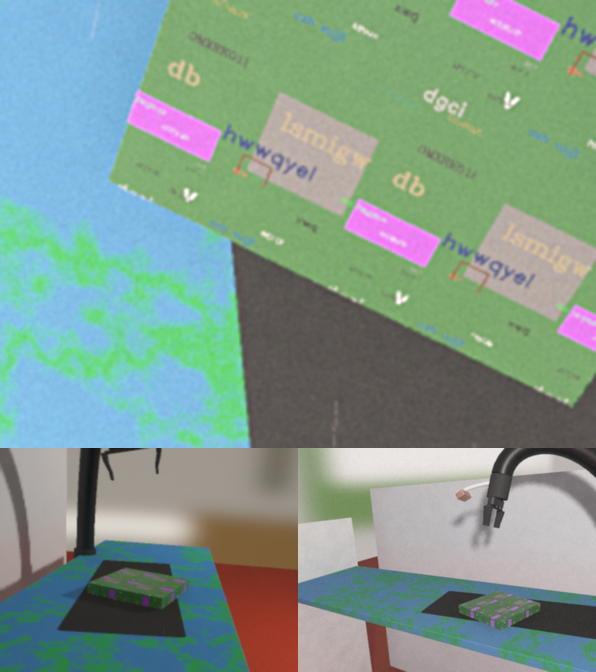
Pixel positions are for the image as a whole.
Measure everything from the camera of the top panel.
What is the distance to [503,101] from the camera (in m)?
0.384

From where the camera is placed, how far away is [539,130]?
38.5cm

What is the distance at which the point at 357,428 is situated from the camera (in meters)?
0.500

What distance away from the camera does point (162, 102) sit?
41.7 centimetres
